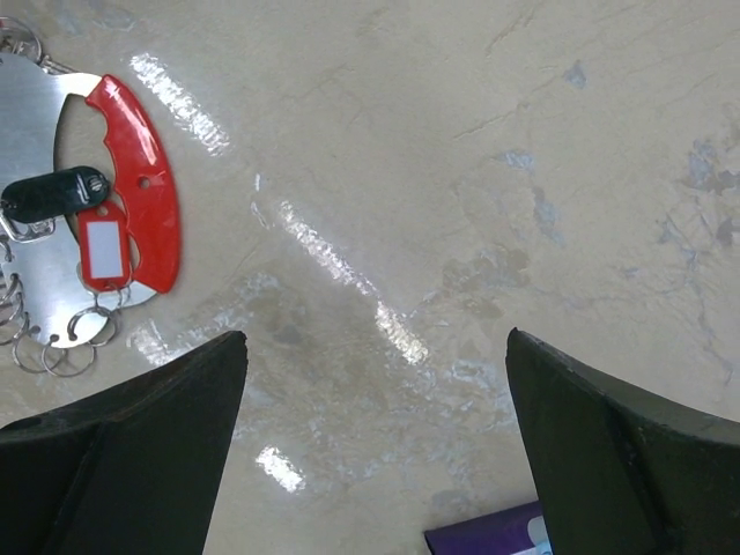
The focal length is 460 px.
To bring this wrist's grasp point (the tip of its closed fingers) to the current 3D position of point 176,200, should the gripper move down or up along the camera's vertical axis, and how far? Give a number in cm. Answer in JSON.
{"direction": "up", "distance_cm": 6.4}

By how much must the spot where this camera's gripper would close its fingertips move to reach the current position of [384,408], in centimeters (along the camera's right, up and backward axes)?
(0.5, -5.7, -12.5)

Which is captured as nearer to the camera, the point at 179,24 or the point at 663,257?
the point at 179,24

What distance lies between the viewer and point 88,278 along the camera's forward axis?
0.238 metres

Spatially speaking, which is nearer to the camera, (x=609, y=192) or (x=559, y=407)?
(x=559, y=407)

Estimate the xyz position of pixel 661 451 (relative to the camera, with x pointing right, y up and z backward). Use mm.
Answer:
(43, -25, -68)

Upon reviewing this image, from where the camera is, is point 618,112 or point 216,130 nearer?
point 216,130

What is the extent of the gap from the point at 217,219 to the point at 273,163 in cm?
4.4

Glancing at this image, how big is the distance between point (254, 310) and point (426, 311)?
0.332ft

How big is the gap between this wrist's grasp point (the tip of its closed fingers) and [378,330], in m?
0.124

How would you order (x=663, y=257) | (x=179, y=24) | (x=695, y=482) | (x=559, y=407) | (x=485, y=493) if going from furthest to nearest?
(x=663, y=257)
(x=485, y=493)
(x=179, y=24)
(x=559, y=407)
(x=695, y=482)

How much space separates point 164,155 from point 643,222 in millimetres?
303

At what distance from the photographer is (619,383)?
0.317 feet

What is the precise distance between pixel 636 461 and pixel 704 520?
0.045ft

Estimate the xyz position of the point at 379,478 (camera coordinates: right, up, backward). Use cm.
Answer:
(0.0, -11.8, -27.5)

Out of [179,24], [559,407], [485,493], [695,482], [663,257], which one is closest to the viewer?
[695,482]

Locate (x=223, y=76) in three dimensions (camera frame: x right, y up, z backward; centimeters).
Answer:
(-8.7, 11.6, -25.3)

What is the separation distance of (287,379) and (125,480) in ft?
0.612

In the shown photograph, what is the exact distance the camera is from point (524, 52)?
0.286 meters

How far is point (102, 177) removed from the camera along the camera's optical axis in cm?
23.7

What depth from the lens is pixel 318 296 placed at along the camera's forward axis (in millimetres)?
266

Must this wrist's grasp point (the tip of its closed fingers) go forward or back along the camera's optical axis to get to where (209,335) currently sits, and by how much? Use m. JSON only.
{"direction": "forward", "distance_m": 0.106}

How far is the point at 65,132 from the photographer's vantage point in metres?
0.239

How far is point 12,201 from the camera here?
22.6 centimetres

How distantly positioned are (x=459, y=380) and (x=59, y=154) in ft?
0.849

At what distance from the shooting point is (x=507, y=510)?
28.8 centimetres

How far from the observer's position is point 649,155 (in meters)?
0.305
